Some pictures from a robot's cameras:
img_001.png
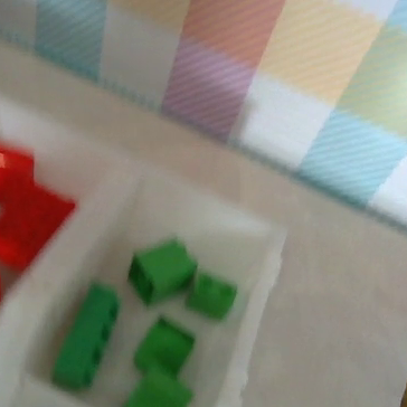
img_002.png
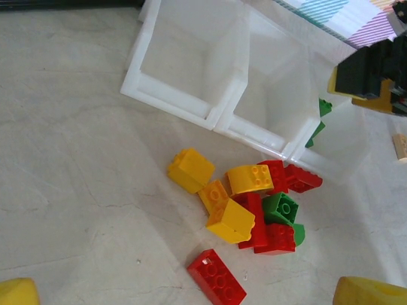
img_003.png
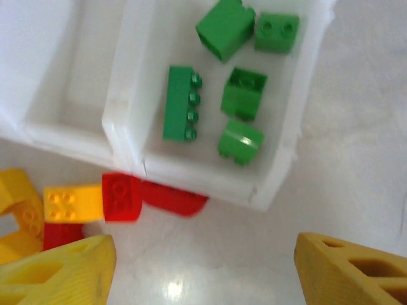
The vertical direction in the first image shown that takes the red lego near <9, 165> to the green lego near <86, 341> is down.
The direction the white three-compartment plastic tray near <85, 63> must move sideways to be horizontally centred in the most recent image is right.
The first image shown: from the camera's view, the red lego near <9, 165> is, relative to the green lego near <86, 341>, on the left.
